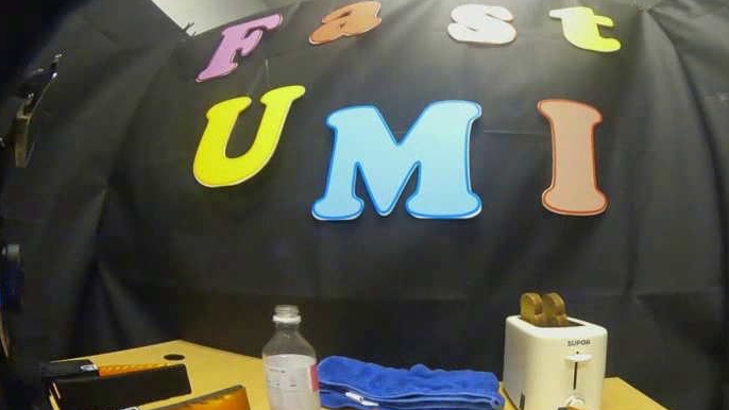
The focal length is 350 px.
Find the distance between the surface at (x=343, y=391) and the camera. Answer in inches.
about 18.7 in
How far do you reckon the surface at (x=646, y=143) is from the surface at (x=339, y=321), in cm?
about 86.2 cm
